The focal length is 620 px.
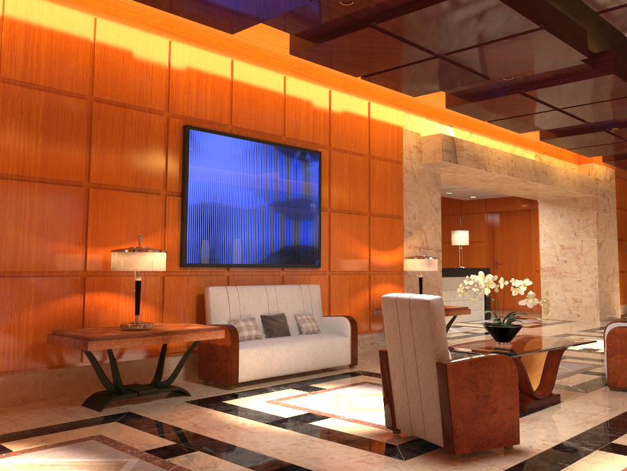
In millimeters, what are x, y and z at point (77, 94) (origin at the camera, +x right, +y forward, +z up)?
(-2136, 5580, 1273)

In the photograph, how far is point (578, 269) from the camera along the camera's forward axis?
1380 cm

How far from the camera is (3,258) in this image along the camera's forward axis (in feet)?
16.7

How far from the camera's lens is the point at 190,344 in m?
6.35

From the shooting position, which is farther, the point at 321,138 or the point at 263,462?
the point at 321,138

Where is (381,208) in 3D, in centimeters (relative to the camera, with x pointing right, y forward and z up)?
(95, 864, 38)

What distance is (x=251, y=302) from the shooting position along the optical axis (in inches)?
258

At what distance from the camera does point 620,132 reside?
9635 millimetres

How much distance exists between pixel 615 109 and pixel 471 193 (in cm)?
673

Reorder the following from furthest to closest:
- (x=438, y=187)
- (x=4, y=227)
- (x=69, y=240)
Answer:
(x=438, y=187)
(x=69, y=240)
(x=4, y=227)

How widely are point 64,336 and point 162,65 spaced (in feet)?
9.25

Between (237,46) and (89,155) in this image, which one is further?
(237,46)

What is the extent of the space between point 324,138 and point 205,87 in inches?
73.0

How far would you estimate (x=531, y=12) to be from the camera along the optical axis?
532cm

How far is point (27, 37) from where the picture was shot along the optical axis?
526 centimetres

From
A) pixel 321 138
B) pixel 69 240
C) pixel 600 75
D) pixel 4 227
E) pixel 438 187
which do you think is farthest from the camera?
pixel 438 187

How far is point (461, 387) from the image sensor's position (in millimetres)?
3694

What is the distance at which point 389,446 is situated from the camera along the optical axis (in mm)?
3983

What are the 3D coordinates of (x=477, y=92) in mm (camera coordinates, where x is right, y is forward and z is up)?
(2107, 7829, 1830)

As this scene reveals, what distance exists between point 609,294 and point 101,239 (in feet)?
39.5

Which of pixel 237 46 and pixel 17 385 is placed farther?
pixel 237 46

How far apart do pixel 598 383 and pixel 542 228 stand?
877cm

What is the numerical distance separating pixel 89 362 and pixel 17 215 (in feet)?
4.74
